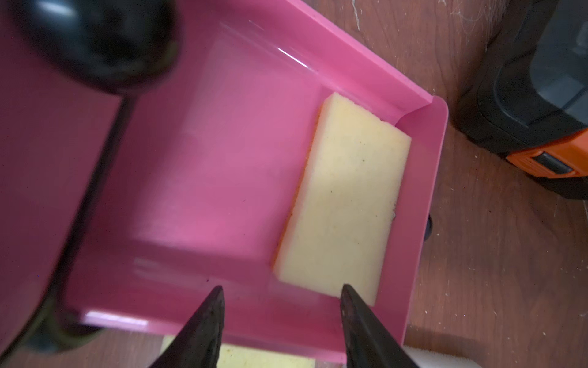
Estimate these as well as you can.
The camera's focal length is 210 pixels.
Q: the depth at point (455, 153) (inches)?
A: Around 7.9 inches.
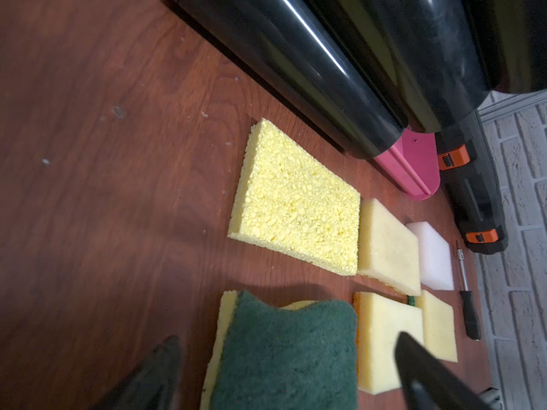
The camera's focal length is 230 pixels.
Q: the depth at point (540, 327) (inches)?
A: Around 19.0 inches.
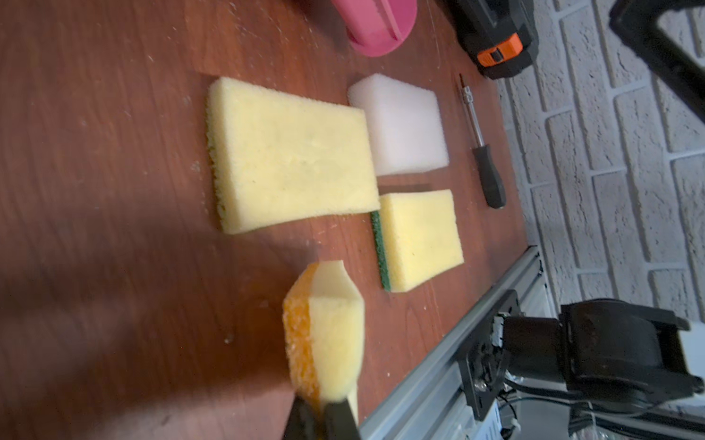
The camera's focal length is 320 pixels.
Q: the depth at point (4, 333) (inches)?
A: Around 3.7 inches.
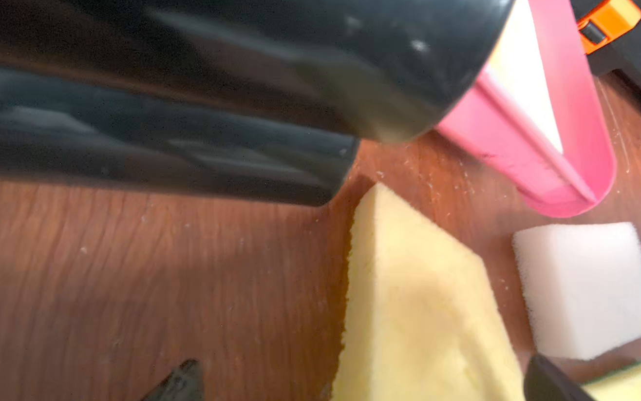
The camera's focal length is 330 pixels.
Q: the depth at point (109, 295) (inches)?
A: Around 4.8 inches.
